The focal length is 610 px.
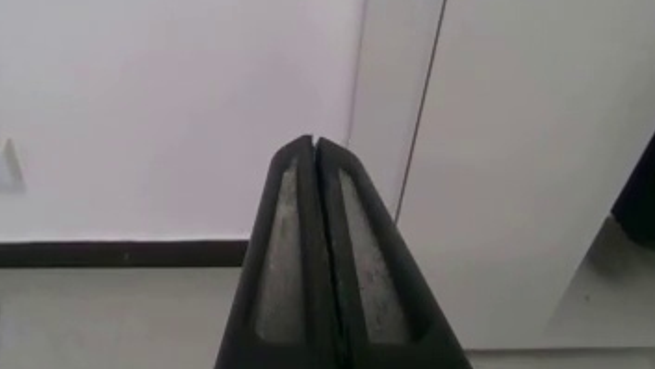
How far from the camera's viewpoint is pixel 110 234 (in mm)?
897

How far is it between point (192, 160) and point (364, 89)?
0.264 m

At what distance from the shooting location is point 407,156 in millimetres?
550

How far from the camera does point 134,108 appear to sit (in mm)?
756

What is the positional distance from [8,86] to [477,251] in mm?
580

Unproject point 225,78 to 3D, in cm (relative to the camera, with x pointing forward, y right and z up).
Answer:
(74.4, -12.8, 13.1)

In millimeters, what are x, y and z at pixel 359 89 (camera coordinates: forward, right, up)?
(736, 35, 113)

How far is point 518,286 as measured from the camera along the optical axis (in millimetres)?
706

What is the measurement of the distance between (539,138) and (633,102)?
0.080 m

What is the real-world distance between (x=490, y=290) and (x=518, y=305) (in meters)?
0.052

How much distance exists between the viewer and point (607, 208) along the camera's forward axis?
24.73 inches

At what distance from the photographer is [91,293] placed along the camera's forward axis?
2.939 feet

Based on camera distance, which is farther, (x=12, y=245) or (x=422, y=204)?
(x=12, y=245)

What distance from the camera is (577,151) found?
0.572 metres

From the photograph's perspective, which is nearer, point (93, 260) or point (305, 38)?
point (305, 38)

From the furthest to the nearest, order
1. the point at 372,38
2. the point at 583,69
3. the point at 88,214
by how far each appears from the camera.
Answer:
the point at 88,214 > the point at 372,38 > the point at 583,69

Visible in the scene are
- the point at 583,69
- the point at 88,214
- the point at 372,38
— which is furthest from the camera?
the point at 88,214

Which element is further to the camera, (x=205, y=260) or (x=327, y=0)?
(x=205, y=260)

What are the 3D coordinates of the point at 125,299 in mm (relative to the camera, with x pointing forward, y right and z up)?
(898, -308, -174)

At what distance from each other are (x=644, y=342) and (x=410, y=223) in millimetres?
412

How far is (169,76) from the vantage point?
732 millimetres

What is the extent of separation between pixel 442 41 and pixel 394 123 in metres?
0.124

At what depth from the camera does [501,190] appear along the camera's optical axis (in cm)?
59.3
